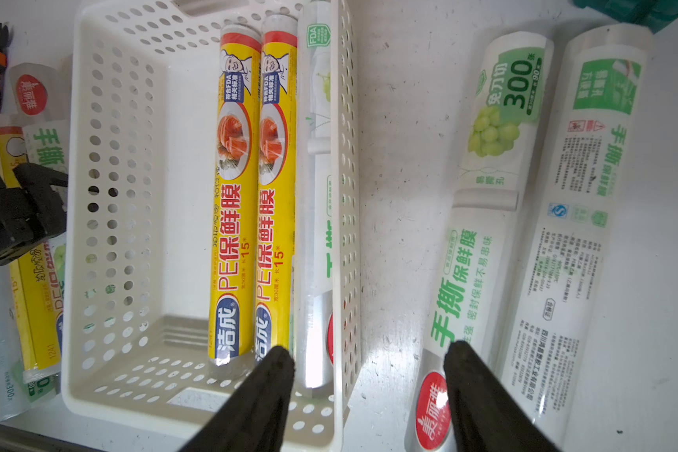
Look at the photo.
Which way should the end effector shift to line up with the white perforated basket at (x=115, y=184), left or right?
Left.
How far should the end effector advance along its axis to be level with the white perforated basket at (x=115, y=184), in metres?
Approx. 0.185 m.
